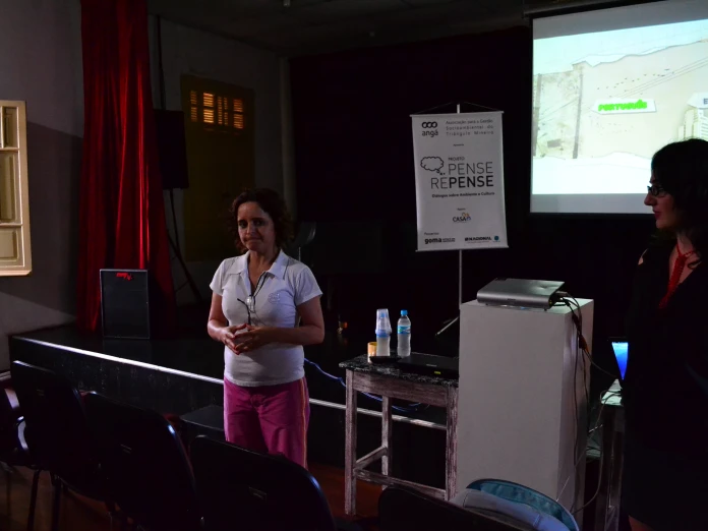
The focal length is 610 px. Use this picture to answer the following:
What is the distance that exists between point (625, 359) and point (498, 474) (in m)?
0.59

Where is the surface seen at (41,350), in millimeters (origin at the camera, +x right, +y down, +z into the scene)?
(-2280, 620, 4525)

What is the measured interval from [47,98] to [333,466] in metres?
3.72

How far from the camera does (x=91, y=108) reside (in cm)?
495

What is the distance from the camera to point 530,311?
191cm

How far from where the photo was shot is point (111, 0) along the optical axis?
4819 millimetres

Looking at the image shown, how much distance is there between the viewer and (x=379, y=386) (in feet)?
8.09

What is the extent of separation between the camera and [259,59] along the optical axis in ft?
22.8

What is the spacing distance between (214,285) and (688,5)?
140 inches

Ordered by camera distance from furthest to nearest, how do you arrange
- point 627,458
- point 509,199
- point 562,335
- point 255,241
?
point 509,199
point 255,241
point 562,335
point 627,458

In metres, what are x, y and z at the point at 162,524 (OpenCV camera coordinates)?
(-0.54, 0.73, 1.74)

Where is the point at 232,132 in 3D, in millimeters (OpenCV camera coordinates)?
(-1307, -1429, 6640)

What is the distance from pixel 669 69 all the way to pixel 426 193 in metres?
1.97

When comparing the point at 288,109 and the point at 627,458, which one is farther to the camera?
the point at 288,109

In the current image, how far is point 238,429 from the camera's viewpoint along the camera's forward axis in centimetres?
218

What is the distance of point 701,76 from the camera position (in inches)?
152

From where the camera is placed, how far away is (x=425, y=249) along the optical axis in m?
3.43

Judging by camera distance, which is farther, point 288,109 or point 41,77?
point 288,109

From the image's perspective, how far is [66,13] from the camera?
4.98 meters

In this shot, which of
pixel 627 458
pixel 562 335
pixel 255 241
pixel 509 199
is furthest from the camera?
pixel 509 199

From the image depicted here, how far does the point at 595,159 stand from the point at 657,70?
0.68 m

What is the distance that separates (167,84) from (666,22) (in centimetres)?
429
